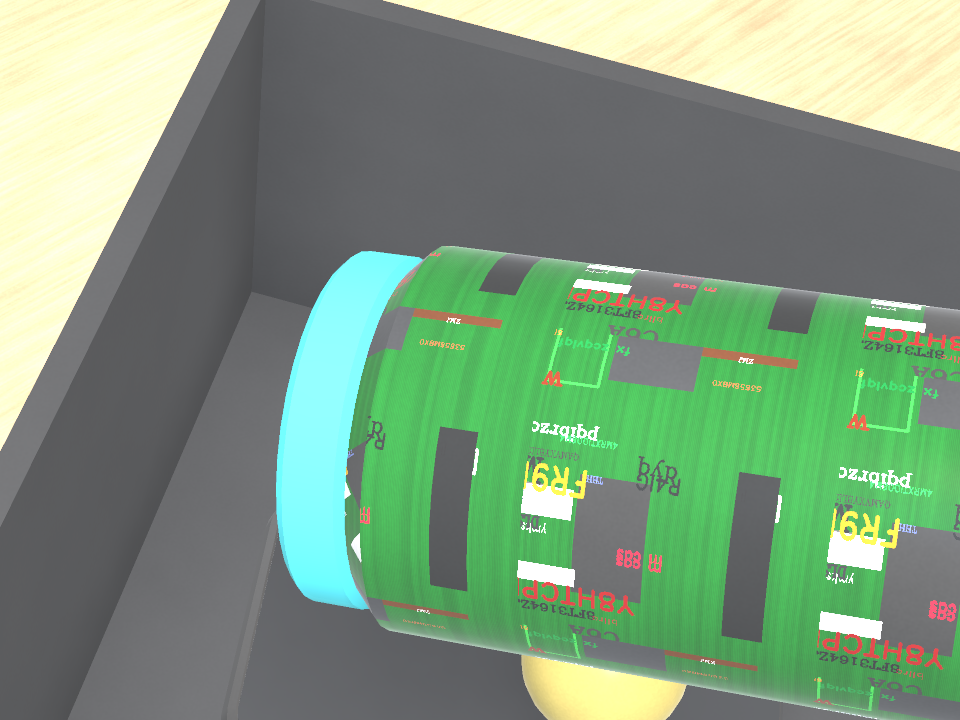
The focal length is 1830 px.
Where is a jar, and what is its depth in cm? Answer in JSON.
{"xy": [635, 474], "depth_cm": 34.6}
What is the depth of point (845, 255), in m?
0.474
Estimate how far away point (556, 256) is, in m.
0.500
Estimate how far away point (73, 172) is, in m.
0.567
